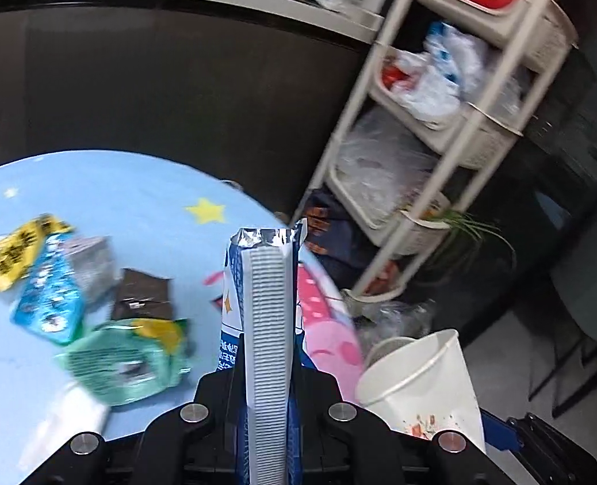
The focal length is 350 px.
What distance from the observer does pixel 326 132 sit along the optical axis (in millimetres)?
1168

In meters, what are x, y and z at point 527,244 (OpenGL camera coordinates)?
(0.561, 0.002, -0.734)

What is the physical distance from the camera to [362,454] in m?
0.062

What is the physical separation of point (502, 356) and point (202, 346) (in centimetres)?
152.3

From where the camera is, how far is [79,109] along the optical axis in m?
0.708

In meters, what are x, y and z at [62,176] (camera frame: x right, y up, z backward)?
(-0.305, 0.091, -0.382)

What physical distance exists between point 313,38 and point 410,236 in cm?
59.8

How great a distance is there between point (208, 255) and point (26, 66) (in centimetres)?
68.8

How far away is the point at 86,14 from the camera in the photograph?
554 millimetres

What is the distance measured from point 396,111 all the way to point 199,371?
696 millimetres

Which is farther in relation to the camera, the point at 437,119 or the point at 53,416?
the point at 437,119

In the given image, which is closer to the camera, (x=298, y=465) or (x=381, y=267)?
(x=298, y=465)

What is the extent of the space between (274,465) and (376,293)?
3.262ft

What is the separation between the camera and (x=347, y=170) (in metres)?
0.927

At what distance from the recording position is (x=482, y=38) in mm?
591

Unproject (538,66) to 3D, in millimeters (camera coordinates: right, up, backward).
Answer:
(525, 382, -560)

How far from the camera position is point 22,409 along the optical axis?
0.193 meters

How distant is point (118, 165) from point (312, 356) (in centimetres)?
35.7

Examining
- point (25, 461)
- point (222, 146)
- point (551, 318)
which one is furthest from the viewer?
point (551, 318)

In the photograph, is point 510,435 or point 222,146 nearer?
point 510,435

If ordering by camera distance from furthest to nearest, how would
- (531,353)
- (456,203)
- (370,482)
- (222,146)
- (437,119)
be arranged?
(531,353)
(222,146)
(456,203)
(437,119)
(370,482)

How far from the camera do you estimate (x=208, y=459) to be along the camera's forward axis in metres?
0.063

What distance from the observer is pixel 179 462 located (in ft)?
0.185
